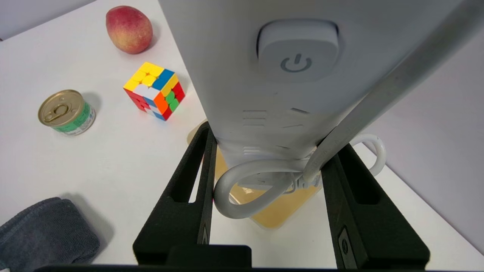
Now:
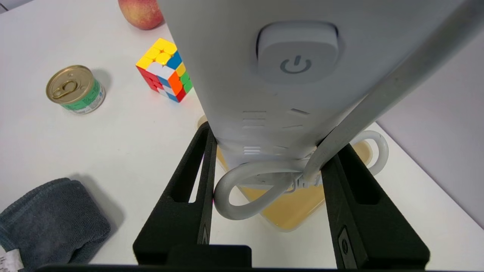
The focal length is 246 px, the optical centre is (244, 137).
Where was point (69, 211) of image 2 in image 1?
[60, 228]
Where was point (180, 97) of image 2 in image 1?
[167, 116]
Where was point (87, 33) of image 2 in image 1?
[78, 59]
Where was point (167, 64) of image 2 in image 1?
[152, 85]
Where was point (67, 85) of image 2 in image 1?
[58, 109]
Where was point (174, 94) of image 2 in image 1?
[160, 113]
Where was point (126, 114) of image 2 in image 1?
[115, 134]
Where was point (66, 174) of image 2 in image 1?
[57, 193]
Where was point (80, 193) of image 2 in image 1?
[70, 211]
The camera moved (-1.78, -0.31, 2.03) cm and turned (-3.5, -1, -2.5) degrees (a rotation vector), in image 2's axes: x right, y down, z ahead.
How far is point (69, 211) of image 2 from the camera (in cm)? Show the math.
Match in image 1: (60, 228)
Lens distortion: small
With the camera's turn undone = (60, 228) rotated by (3.5, 1, 2.5) degrees = (67, 203)
Parallax in y = 203 - 211 = -8 px, too small to triangulate
Estimated depth ≈ 25.9 cm
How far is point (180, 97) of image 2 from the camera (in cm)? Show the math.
Match in image 1: (167, 116)
Lens distortion: small
With the camera's turn undone = (167, 116) rotated by (3.5, 1, 2.5) degrees = (172, 98)
Parallax in x = 172 - 180 = -8 px, too small to triangulate
Estimated depth ≈ 35.7 cm
